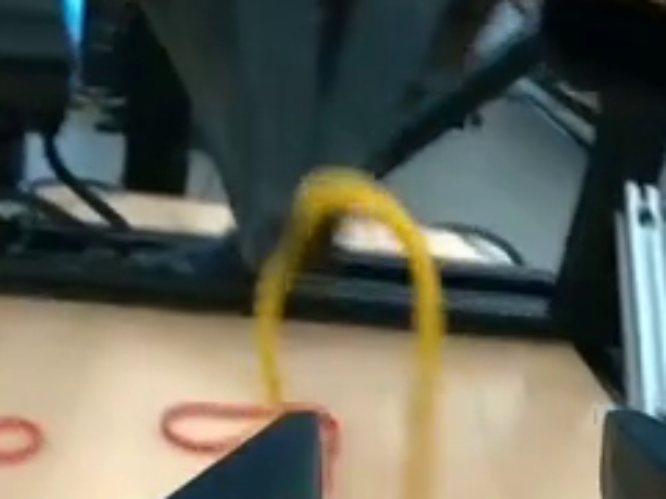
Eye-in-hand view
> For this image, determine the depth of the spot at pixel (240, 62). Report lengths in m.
0.12 m
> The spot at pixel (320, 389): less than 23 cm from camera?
no
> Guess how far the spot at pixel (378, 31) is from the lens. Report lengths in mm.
120 mm
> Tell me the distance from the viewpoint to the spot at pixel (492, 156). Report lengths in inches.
151 in
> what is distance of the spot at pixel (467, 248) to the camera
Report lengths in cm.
66 cm
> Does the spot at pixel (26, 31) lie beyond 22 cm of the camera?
yes
